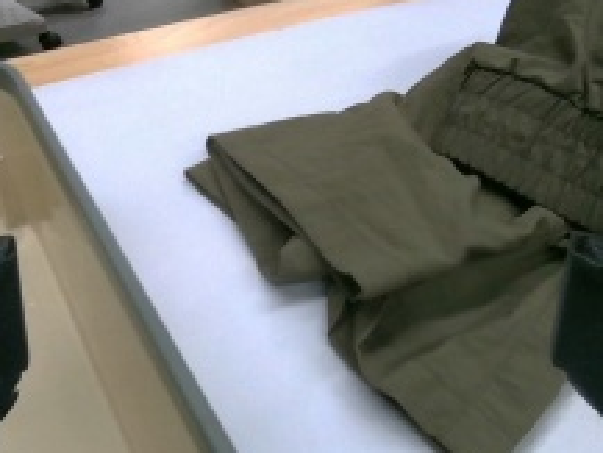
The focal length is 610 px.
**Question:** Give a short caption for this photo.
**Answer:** Olive green garment on a white table

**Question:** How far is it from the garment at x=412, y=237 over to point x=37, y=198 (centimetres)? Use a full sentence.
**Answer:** Measured point to point, the garment at x=412, y=237 and point x=37, y=198 are 17 cm apart.

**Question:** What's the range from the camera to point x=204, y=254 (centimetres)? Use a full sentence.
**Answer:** The camera sees point x=204, y=254 at a depth of 29 cm.

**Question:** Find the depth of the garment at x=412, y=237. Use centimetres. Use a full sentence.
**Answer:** The distance from the camera to the garment at x=412, y=237 is 26 cm.

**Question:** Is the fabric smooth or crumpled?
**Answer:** Crumpled and loosely folded

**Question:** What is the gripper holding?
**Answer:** Nothing, it appears empty

